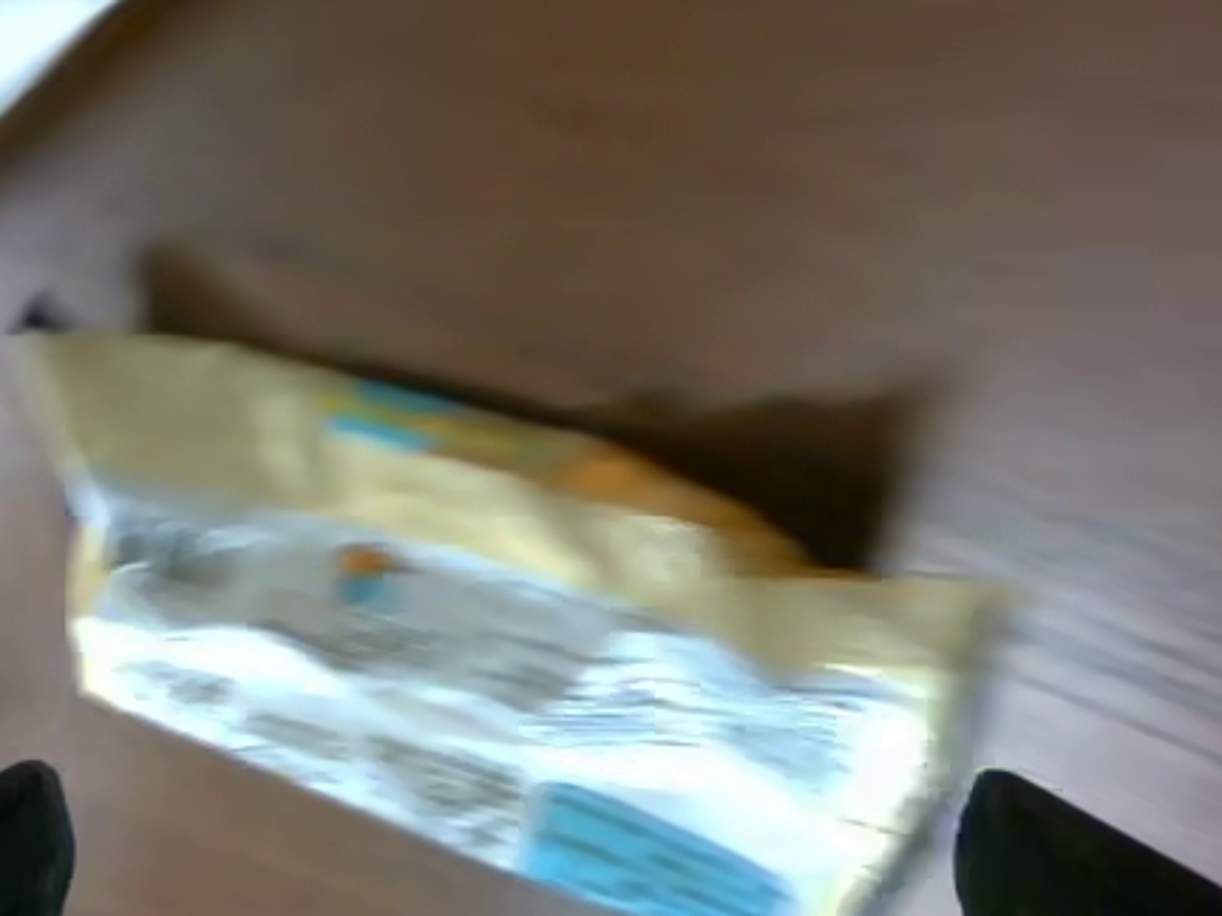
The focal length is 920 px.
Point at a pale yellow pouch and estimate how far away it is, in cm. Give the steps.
Position in the image: (415, 596)
Endpoints: (63, 473), (937, 798)
Size in the image = √((937 - 63)² + (798 - 473)²) = 932 px
Physical size ≈ 18.8 cm
Distance = focal length × physical size / size in the image = 920 × 18.8 / 932 = 18.6 cm
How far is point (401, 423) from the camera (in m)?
0.194
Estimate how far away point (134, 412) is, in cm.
19.0
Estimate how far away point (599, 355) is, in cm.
19.3
